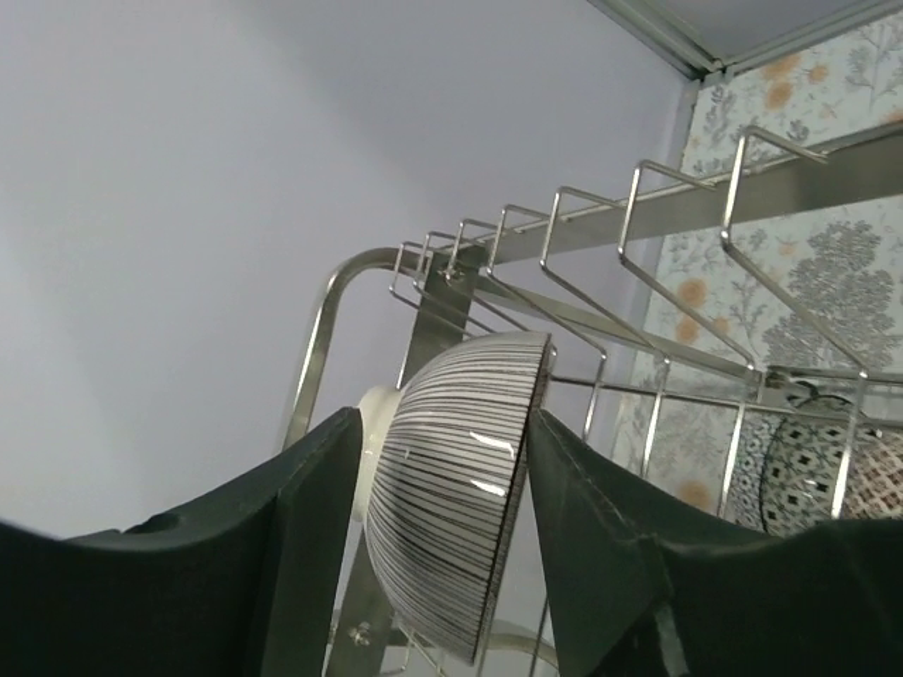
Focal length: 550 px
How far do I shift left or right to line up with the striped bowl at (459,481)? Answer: Right: 0.005 meters
